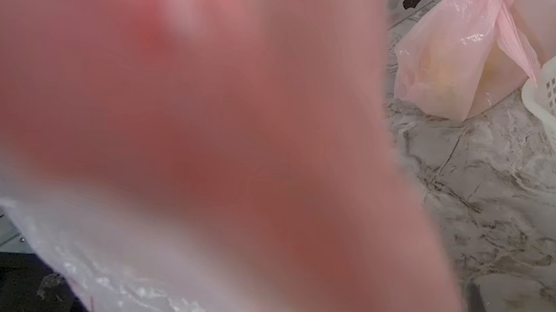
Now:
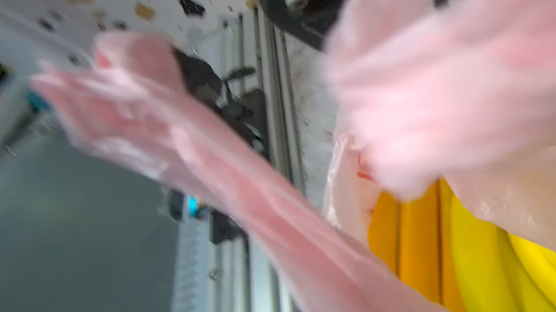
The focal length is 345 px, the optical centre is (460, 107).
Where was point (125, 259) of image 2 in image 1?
out of view
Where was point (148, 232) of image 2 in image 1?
out of view
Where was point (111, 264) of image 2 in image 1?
out of view
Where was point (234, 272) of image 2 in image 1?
out of view
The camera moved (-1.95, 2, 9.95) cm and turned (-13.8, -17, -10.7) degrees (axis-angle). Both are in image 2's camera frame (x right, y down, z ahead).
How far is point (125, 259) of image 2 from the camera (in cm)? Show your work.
Same point in image 1: out of view, so can't triangulate
Depth ~ 39.8 cm
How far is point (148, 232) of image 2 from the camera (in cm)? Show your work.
Same point in image 1: out of view, so can't triangulate
Depth ~ 41.1 cm
